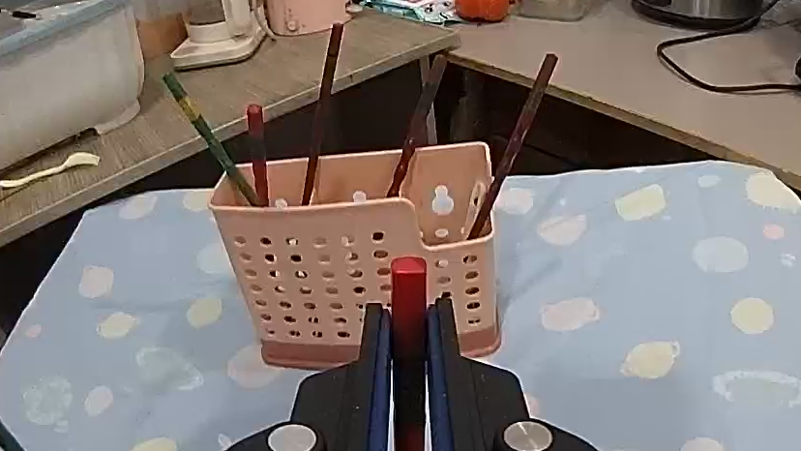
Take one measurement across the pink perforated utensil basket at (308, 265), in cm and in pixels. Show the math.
Actual size ≈ 17.9 cm
Edge pixels: (233, 268), (494, 247)
Size in the image = √((494 − 233)² + (268 − 247)²) = 262 px
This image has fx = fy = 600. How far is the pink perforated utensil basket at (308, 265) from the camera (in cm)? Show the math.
Depth = focal length × actual size ÷ size in the image = 600 × 17.9 ÷ 262 = 41.0 cm
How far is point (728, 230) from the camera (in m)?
0.473
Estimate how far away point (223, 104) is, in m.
0.763
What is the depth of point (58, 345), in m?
0.471
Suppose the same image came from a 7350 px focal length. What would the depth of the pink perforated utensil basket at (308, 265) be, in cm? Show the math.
Depth = focal length × actual size ÷ size in the image = 7350 × 17.9 ÷ 262 = 502.2 cm
